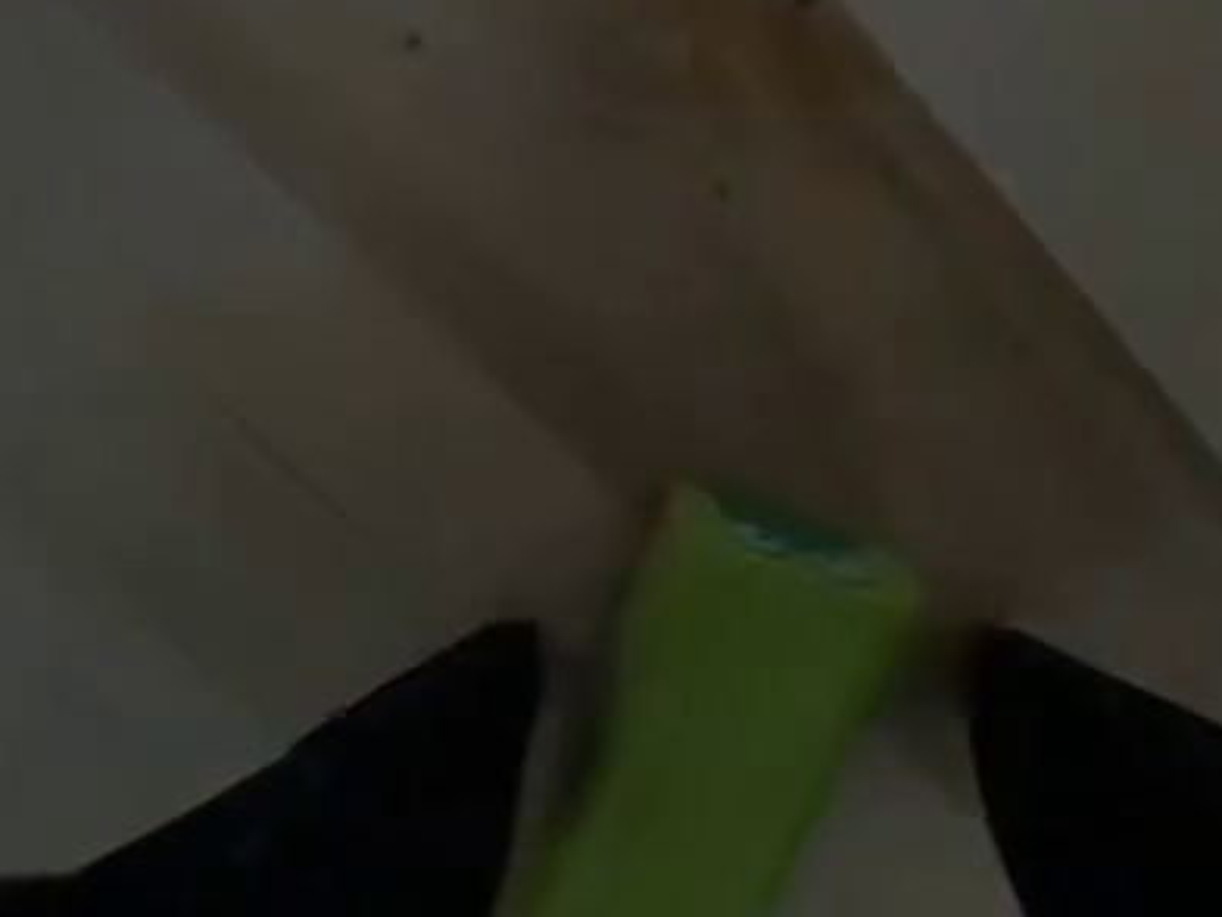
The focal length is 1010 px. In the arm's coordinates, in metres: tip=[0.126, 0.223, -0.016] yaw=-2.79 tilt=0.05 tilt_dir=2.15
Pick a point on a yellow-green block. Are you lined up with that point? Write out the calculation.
Yellow-green block: at (724, 747)
Going straight down, the gripper lands at: (751, 655)
Error right in the image: about -0.005 m
Error up in the image: about 0.006 m (as if seen from straight overhead; perspective puts the point's pixel below the landing spot)
Image right, in the arm's axes = (cos(yaw), sin(yaw)) = (cos(-2.79), sin(-2.79)) = (-0.939, -0.344)
Image up, in the arm's axes = (-sin(yaw), cos(yaw)) = (0.344, -0.939)
Move = error right * image right + error up * image up = -0.005 * (-0.939, -0.344) + 0.006 * (0.344, -0.939) = (0.007, -0.004) m
New position = tip + move = (0.126, 0.223) + (0.007, -0.004) = (0.133, 0.219) m
Length of the move = sqrt(0.007^2 + (-0.004)^2) = 0.008 m
Lined up (within 0.02 m)? 0.008 < 0.02, so yes
